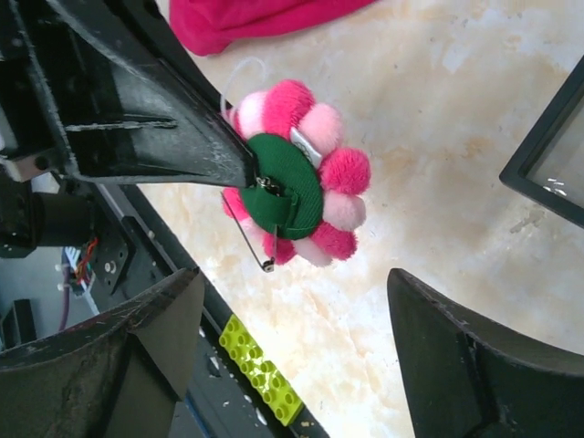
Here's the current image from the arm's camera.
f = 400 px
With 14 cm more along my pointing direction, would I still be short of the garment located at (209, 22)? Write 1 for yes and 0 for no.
1
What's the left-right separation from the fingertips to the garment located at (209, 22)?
Left 7.1 cm.
